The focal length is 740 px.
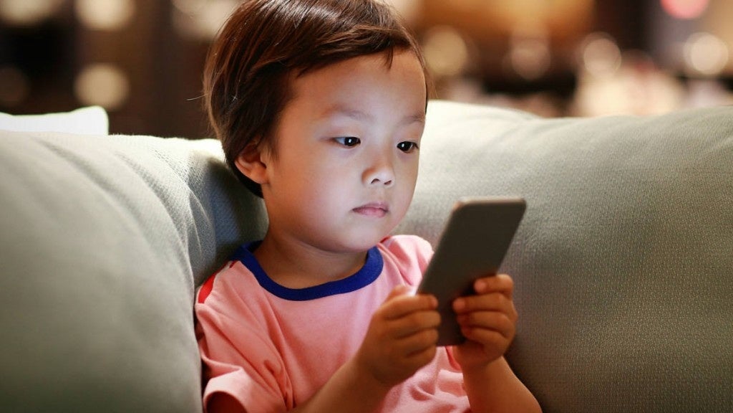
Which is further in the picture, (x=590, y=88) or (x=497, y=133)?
(x=590, y=88)

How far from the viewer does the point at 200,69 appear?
4.42 meters

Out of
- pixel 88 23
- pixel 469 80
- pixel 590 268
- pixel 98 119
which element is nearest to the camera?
pixel 590 268

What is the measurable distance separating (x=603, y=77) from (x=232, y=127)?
13.2ft

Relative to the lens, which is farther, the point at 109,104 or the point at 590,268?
the point at 109,104

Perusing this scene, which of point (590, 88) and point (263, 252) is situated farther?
point (590, 88)

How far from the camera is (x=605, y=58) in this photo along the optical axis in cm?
490

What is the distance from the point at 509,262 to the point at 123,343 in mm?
563

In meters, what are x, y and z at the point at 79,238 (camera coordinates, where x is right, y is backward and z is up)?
(-0.27, -0.69, -0.03)

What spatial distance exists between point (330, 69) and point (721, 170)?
52cm

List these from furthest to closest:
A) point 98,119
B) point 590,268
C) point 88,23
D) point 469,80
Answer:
point 469,80 > point 88,23 > point 98,119 > point 590,268

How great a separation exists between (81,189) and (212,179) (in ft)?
1.07

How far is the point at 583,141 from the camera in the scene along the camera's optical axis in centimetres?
108

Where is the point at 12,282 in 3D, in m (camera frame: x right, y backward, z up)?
(-0.31, -0.64, -0.07)

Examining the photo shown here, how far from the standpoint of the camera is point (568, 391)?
0.94 metres

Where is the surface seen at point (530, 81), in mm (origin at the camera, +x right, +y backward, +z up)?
(1101, -4938, 837)

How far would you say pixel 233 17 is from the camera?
1.04m

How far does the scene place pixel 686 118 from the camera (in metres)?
1.05

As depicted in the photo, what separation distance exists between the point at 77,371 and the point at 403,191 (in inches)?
18.4

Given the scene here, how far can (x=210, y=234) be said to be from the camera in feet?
3.30

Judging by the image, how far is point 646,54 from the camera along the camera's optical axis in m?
5.14

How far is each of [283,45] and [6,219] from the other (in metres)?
0.42

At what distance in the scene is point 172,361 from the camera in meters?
0.72
